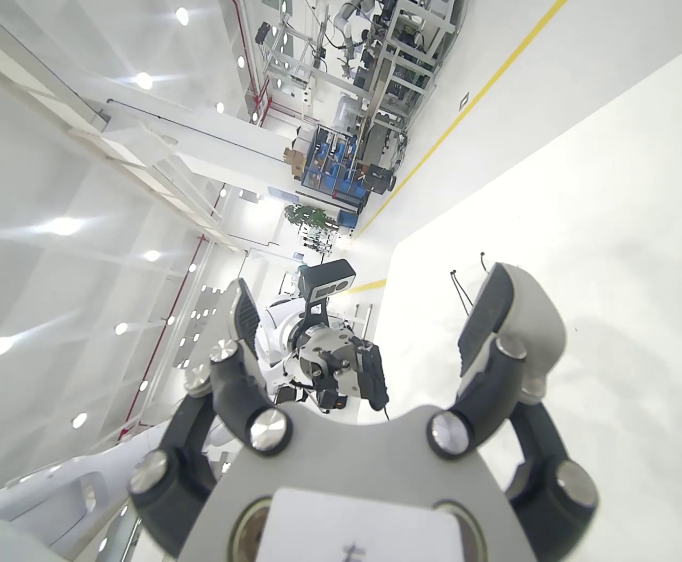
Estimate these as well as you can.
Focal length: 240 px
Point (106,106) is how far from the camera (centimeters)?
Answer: 395.0 cm
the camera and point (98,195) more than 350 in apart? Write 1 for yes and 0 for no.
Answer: 0
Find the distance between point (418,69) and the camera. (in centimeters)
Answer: 311.6 cm
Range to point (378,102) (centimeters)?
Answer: 354.1 cm
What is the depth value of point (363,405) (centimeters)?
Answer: 68.4 cm
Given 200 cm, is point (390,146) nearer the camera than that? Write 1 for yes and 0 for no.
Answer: 0
